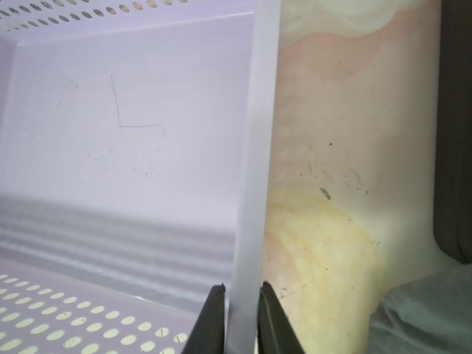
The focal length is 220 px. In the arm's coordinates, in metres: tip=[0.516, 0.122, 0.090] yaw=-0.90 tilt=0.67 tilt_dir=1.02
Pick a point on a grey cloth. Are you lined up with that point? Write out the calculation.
Grey cloth: at (470, 318)
Spot straight below the gripper: (240, 297)
Gap right in the image: about 0.098 m
Gap up in the image: about -0.009 m
Image right, in the arm's axes = (cos(yaw), sin(yaw)) = (cos(-0.90), sin(-0.90)) = (0.622, -0.783)
Image up, in the arm's axes = (-sin(yaw), cos(yaw)) = (0.783, 0.622)
Move = gap right * image right + gap up * image up = 0.098 * (0.622, -0.783) + (-0.009) * (0.783, 0.622) = (0.054, -0.082) m
Goal = tip + move = (0.516, 0.122) + (0.054, -0.082) = (0.570, 0.040) m
Distance to move = sqrt(0.054^2 + (-0.082)^2) = 0.098 m
Lined up (within 0.02 m)? 0.098 >= 0.02, so no
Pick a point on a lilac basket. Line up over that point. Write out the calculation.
Lilac basket: at (102, 92)
Spot straight below the gripper: (240, 297)
Gap right in the image: about -0.151 m
Gap up in the image: about 0.136 m
Image right, in the arm's axes = (cos(yaw), sin(yaw)) = (cos(-0.90), sin(-0.90)) = (0.622, -0.783)
Image up, in the arm's axes = (-sin(yaw), cos(yaw)) = (0.783, 0.622)
Move = gap right * image right + gap up * image up = -0.151 * (0.622, -0.783) + 0.136 * (0.783, 0.622) = (0.013, 0.203) m
Goal = tip + move = (0.516, 0.122) + (0.013, 0.203) = (0.529, 0.325) m
Distance to move = sqrt(0.013^2 + 0.203^2) = 0.203 m
Already lined up (within 0.02 m)? 0.203 >= 0.02, so no
